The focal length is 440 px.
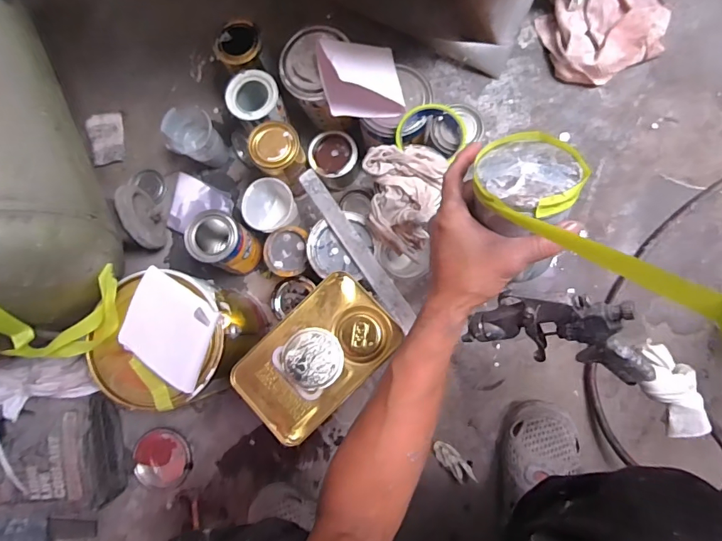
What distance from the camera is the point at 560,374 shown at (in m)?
0.68

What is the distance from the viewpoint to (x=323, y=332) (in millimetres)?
461

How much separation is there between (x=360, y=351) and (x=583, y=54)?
0.63 meters

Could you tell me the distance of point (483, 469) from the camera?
66.6 centimetres

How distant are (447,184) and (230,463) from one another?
0.59 metres

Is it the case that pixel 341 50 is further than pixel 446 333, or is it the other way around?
pixel 341 50

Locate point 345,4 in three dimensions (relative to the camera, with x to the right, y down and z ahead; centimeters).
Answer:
(-2.7, -47.5, 78.7)

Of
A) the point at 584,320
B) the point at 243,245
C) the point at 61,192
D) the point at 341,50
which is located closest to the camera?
the point at 584,320

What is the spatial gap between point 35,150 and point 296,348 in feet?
1.06

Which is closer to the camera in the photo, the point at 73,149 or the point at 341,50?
the point at 73,149

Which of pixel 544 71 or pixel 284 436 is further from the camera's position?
pixel 544 71

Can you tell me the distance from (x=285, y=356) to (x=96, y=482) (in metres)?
0.44

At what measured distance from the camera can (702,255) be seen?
0.68 meters

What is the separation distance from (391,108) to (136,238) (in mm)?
427

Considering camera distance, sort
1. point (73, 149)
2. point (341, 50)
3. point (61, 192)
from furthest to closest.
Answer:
point (341, 50) > point (73, 149) > point (61, 192)

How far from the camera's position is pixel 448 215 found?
0.37m

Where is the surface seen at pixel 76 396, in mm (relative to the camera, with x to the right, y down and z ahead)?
(-435, 193, 674)

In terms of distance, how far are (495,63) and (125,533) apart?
0.98 metres

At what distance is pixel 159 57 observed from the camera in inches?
32.37

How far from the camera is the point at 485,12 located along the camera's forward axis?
69.8cm

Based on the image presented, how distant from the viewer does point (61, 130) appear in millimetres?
498

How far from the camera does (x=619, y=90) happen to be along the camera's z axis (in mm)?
727

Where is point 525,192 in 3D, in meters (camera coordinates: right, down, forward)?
(0.124, -0.058, 0.332)
